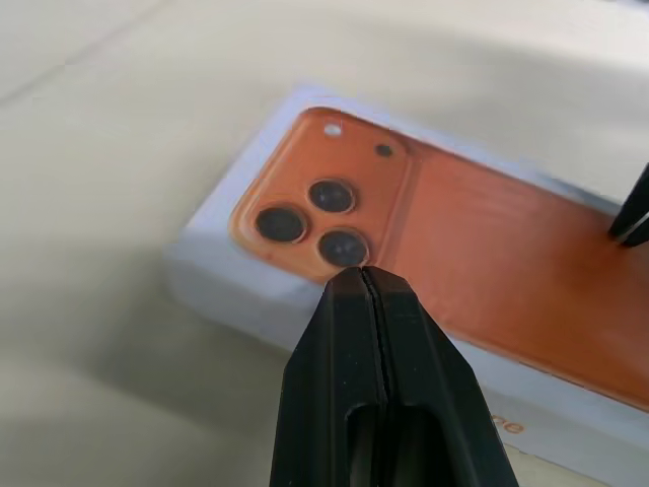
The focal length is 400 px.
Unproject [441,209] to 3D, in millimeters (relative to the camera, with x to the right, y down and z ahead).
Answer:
(37, -11, 126)

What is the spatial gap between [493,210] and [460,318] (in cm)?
4.5

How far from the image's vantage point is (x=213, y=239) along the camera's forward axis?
10.5 centimetres

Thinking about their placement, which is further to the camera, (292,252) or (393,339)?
(292,252)

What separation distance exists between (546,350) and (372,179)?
68 mm

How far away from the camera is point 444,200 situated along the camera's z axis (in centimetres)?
12.8

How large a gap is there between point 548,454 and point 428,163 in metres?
0.093

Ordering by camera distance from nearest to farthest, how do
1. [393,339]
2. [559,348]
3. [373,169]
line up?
[393,339], [559,348], [373,169]

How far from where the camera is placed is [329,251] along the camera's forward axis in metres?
0.108

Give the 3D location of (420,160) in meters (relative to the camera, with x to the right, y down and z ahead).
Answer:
(0.033, -0.029, 0.137)

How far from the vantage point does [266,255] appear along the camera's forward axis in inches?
4.11

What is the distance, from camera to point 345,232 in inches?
4.45

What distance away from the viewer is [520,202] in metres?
0.134

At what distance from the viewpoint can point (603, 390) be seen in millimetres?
96

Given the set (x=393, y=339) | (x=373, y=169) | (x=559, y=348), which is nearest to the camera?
(x=393, y=339)

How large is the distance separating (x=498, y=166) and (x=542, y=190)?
0.017 meters

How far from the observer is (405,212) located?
123 millimetres

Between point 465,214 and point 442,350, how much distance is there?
71 mm

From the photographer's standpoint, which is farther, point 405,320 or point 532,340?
point 532,340

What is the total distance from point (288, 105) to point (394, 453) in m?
0.117

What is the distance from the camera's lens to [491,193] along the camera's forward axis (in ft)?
0.439

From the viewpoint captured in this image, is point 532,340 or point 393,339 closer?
point 393,339

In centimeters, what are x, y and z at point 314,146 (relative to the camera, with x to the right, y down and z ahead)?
(-0.3, -3.2, 13.1)
